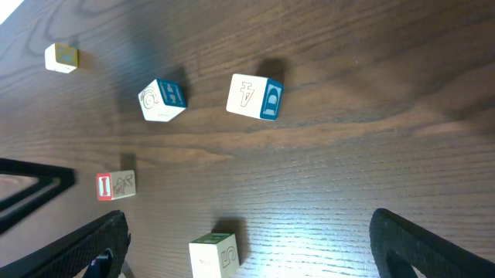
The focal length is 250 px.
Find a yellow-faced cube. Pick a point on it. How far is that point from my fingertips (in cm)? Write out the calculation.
Where the fingertips would meet: pixel (244, 229), depth: about 9.5 cm
Yellow-faced cube: pixel (60, 54), depth: about 35.6 cm
Forward = object depth - fingertip depth = 35.6 - 9.5 = 26.1 cm
Right of the fingertips: about -26.4 cm
Down from the fingertips: about -15.5 cm
Distance = sqrt(forward^2 + right^2 + down^2) = sqrt(26.1^2 + (-26.4)^2 + (-15.5)^2) = 40.2 cm
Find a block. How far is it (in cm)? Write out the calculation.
Location: (255, 93)
Edge pixels: (229, 91), (280, 101)
Apparent span = sqrt((280 - 229)^2 + (101 - 91)^2) = 52 px
Actual span: about 4.0 cm
Depth = focal length * actual span / apparent span = 250 * 4.0 / 52 = 19.2 cm
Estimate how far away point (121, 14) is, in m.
0.317
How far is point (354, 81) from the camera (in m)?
0.174
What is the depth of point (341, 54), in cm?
17.9
